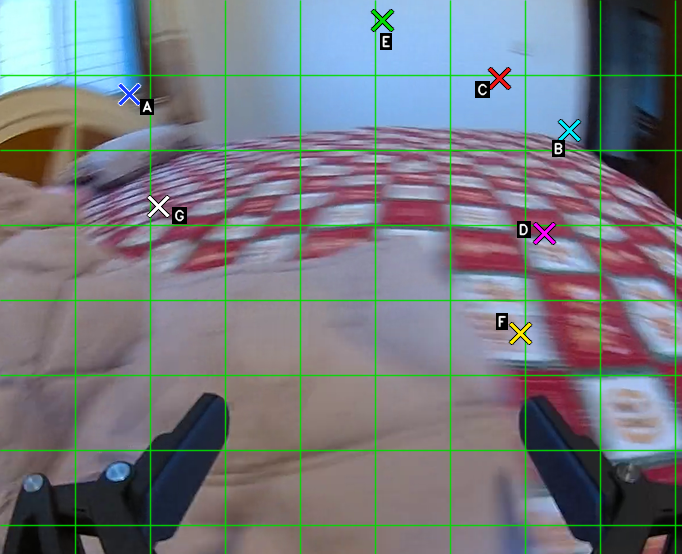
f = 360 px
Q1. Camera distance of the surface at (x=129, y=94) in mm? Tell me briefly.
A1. 1535 mm, roughly.

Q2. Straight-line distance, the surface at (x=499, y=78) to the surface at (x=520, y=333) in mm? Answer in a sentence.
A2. I'd say 2102 mm.

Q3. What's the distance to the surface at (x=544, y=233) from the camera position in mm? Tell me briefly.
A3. Depth: 437 mm.

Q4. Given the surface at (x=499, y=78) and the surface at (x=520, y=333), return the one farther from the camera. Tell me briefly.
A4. Looks like the surface at (x=499, y=78).

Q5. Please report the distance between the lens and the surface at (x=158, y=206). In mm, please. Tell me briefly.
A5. 735 mm, roughly.

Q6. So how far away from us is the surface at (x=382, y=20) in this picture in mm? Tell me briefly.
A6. 1690 mm or so.

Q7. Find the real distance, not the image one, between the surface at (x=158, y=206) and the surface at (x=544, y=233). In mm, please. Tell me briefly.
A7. Just about 775 mm.

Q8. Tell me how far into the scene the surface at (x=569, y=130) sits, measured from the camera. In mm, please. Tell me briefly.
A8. Maybe 1815 mm.

